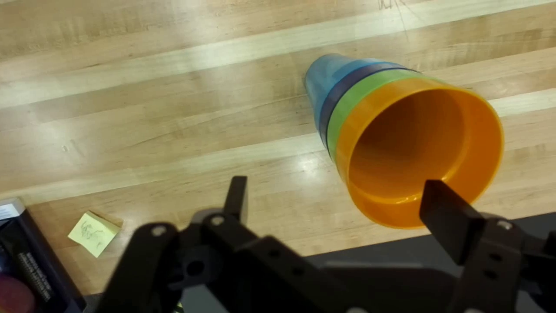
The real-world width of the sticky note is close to 2 inches.
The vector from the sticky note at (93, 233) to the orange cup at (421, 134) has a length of 17 inches.
